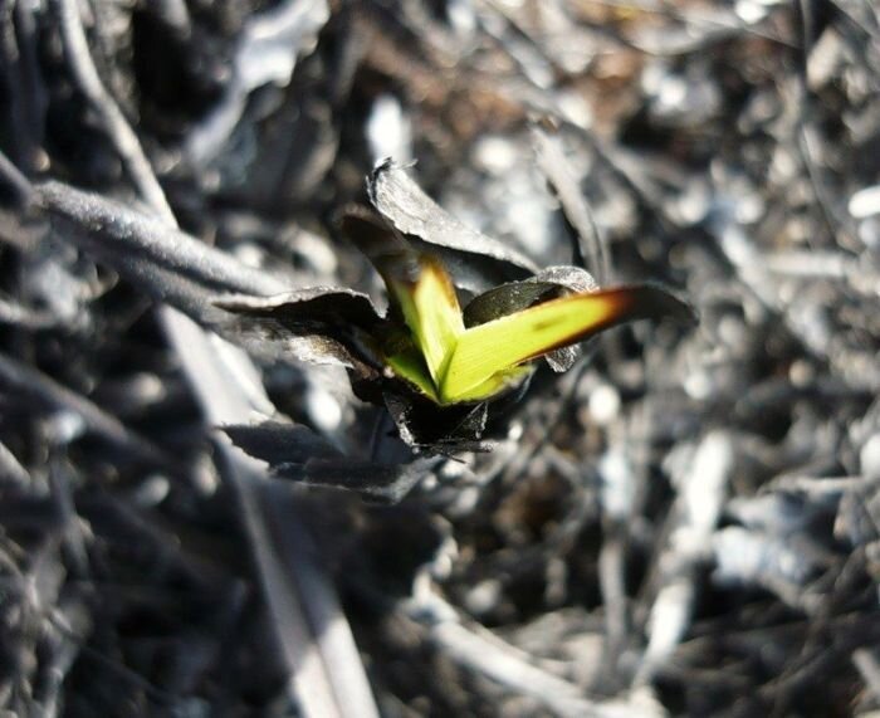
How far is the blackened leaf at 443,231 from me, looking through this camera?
roughly 0.145 metres
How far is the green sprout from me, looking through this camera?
roughly 0.123 metres
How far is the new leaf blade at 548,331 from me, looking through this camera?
roughly 0.121 metres
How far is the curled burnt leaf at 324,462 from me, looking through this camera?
roughly 0.150 metres
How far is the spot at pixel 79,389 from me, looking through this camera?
roughly 0.202 metres
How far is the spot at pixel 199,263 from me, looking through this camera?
roughly 0.154 metres
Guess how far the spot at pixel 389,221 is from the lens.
roughly 0.138 metres
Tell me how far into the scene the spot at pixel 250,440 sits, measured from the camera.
roughly 0.154 metres
